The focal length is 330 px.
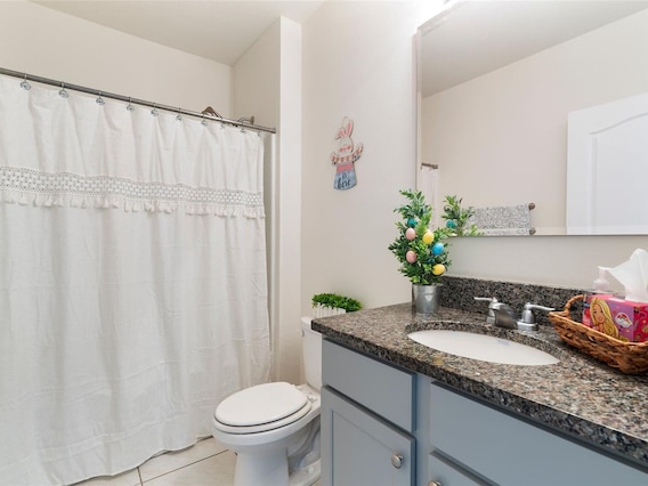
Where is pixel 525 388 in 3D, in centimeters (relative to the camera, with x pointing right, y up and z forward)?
(36, -26, 58)

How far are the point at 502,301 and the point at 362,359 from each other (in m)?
0.54

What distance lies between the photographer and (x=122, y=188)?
66.2 inches

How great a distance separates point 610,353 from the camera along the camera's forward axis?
2.12 feet

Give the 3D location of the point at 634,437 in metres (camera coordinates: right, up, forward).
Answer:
(0.42, -0.26, 0.43)

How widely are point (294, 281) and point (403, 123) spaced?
1.19 metres

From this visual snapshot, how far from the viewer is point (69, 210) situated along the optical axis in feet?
5.14

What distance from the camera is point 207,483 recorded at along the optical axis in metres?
1.60

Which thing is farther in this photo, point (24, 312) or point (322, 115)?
point (322, 115)

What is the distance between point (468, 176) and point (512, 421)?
0.89 m

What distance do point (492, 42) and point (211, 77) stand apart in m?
2.18

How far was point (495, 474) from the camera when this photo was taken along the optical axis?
23.3 inches

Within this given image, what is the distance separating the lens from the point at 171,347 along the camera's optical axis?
182 centimetres

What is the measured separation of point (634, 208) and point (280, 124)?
180cm

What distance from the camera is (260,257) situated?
209 centimetres

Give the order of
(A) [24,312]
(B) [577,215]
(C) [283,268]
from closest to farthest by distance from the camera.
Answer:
(B) [577,215], (A) [24,312], (C) [283,268]

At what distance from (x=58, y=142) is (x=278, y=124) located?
1127 mm

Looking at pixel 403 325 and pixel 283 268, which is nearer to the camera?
pixel 403 325

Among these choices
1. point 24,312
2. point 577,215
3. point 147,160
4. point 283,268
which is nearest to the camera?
point 577,215

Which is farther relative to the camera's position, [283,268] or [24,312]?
[283,268]

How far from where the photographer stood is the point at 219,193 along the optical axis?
1.96m

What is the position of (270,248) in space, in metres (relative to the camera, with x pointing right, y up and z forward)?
(-0.35, -0.03, 2.17)

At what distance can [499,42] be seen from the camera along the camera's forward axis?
115 cm
